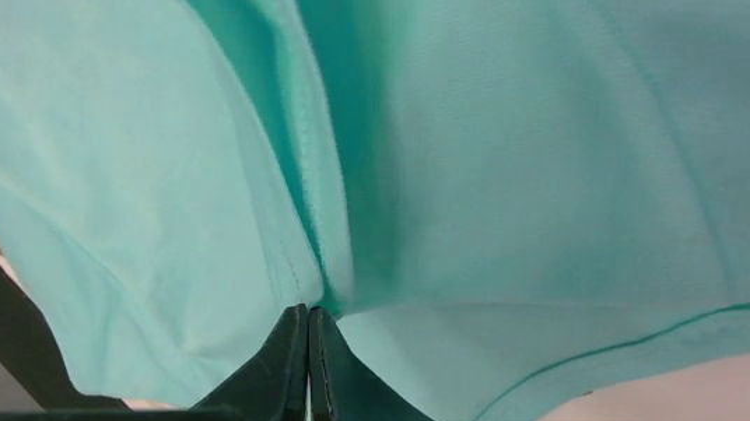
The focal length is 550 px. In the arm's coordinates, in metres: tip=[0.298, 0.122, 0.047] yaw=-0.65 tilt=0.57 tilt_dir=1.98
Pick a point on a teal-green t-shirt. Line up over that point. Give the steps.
Teal-green t-shirt: pixel (442, 120)
Spot straight below the gripper: (339, 284)
Gap right in the picture: about 0.018 m
Gap up in the picture: about 0.048 m
Picture right, in the arm's axes = (cos(yaw), sin(yaw)) = (cos(-0.65), sin(-0.65)) = (0.796, -0.605)
Picture up, in the arm's axes = (-sin(yaw), cos(yaw)) = (0.605, 0.796)
Move = gap right * picture right + gap up * picture up = 0.018 * (0.796, -0.605) + 0.048 * (0.605, 0.796) = (0.043, 0.027) m
New position = tip + move = (0.298, 0.122) + (0.043, 0.027) = (0.341, 0.149) m
Length of the move = sqrt(0.043^2 + 0.027^2) = 0.051 m
Lined up to begin with (within 0.02 m)? 0.051 >= 0.02, so no
